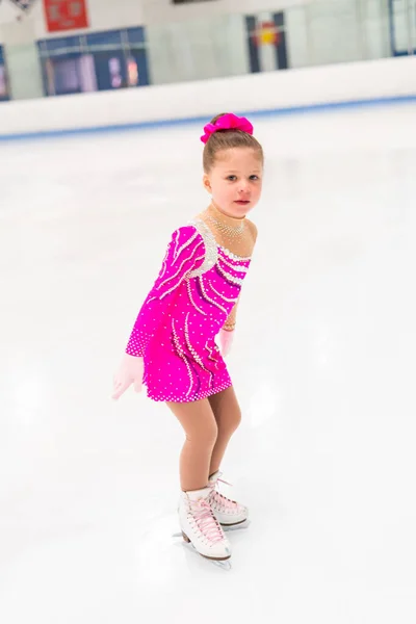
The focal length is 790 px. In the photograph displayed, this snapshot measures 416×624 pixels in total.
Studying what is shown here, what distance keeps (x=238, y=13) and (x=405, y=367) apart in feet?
42.1

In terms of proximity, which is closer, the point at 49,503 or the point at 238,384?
the point at 49,503

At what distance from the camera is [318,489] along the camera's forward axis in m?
1.73

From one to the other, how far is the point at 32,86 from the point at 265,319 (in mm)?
12415

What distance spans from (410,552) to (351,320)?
1447 millimetres

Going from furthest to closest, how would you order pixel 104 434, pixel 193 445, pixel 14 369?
pixel 14 369
pixel 104 434
pixel 193 445

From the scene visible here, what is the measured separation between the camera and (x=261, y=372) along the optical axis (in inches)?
96.8

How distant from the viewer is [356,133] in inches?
357

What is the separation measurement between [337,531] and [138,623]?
0.44m

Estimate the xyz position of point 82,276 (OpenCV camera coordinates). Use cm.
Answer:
(-61, -18, 386)

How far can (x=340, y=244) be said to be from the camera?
405cm

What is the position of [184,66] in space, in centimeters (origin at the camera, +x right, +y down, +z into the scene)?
(-40, -424, 1362)

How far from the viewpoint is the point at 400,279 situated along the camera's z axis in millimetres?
3307

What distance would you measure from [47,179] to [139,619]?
7011 millimetres

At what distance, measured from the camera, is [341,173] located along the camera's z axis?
21.1ft

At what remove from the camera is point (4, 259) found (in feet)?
14.6

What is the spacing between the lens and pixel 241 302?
321 centimetres

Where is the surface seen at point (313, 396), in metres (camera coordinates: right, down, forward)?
(0.30, 0.24, 2.25)

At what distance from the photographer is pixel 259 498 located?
1.72 metres

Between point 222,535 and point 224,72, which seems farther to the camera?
point 224,72

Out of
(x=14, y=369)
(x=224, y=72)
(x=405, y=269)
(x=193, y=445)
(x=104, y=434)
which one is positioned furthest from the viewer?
(x=224, y=72)

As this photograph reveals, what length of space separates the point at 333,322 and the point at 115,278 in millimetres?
1281

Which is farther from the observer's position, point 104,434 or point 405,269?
point 405,269
